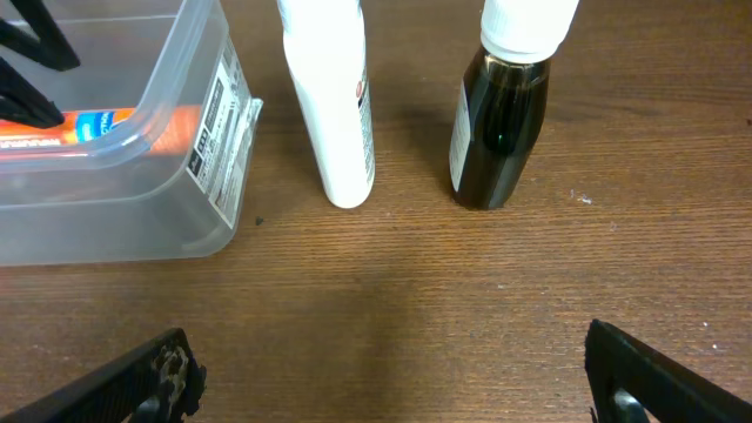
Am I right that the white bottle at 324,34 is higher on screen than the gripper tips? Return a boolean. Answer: True
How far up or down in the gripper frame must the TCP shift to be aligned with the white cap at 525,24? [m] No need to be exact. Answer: 0.08 metres up
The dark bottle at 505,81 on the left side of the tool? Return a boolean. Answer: False
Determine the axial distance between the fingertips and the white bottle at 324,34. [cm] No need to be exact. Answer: 7 centimetres
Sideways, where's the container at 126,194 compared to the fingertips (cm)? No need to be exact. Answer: 9 centimetres left
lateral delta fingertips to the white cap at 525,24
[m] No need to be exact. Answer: 0.05 metres right
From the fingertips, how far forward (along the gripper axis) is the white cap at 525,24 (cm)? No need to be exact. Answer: 7 centimetres
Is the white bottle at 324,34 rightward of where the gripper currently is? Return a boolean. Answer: False
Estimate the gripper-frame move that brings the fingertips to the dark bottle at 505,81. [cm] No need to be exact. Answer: 5 centimetres right / 6 centimetres up / 8 centimetres forward
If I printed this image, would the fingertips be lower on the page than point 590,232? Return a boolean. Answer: True
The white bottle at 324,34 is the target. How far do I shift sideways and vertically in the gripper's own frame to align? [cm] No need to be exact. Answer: 2 centimetres left / 7 centimetres up
